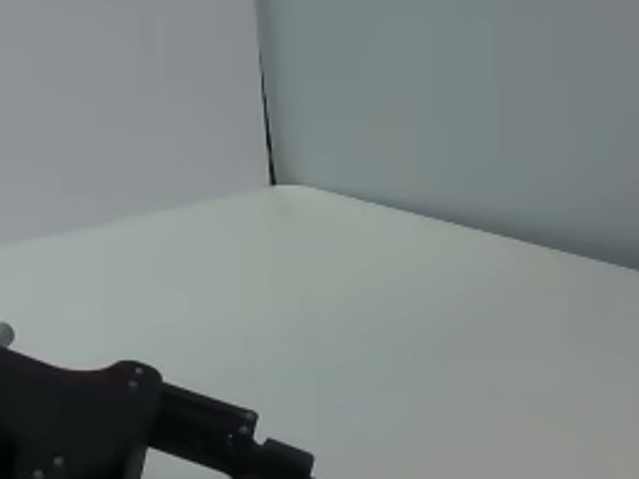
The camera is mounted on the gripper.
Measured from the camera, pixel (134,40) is 0.981 m away.
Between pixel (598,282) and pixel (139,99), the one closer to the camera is pixel (598,282).
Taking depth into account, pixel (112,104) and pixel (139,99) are 0.020 m apart.
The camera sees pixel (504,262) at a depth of 0.836 m.
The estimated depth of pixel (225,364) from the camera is 0.704 m.
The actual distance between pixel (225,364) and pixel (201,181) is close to 0.345 m.
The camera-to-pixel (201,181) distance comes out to 1.033 m.
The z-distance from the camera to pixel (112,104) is 0.981 m.
